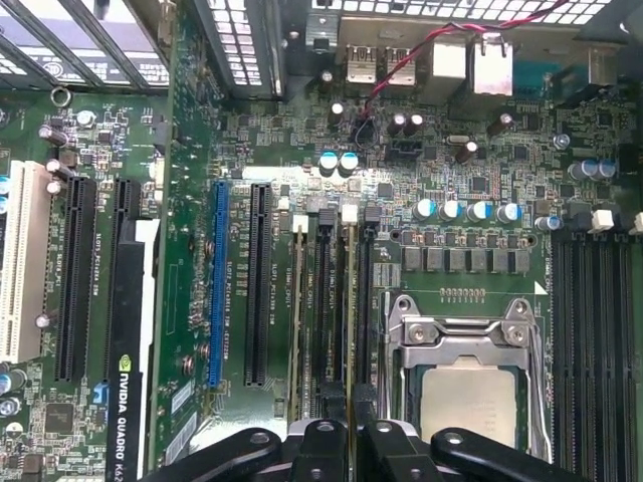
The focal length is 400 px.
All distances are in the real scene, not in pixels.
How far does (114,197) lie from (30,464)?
12.3 cm

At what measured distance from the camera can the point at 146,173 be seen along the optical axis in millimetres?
185

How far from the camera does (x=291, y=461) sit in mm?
101

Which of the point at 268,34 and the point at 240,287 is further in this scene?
the point at 240,287

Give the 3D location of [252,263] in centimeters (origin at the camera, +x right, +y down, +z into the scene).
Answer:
(-3.0, 0.8, 18.1)

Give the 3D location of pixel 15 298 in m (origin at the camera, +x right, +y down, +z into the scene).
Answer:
(-0.127, 0.022, 0.164)

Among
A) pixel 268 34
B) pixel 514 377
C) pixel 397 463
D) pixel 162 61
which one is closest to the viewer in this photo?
pixel 397 463

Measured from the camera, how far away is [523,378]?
0.597ft

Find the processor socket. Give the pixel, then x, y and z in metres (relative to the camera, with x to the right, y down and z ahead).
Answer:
[464, 377], at (0.065, 0.059, 0.178)

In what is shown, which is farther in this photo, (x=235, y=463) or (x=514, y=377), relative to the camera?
(x=514, y=377)

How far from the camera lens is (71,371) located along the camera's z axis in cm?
17.2

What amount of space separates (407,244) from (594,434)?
0.409ft

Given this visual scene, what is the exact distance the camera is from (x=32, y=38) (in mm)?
147

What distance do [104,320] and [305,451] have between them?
0.408 ft

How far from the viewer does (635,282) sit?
19.2 cm

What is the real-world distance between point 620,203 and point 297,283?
0.163m

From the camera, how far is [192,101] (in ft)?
0.440

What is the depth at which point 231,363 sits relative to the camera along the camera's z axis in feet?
0.594
